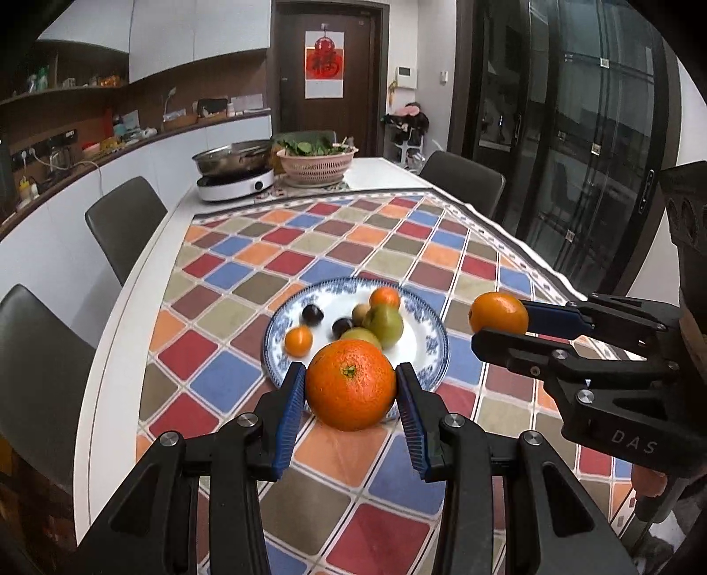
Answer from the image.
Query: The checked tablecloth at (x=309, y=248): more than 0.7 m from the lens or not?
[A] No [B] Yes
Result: [A] No
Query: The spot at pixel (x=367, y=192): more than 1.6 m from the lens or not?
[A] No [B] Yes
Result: [A] No
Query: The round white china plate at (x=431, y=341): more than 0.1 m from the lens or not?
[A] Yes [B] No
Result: [A] Yes
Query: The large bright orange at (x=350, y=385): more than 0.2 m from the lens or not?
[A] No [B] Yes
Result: [A] No
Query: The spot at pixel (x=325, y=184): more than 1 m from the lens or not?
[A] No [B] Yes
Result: [A] No
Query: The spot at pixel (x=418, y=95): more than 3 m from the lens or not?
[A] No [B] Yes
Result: [A] No
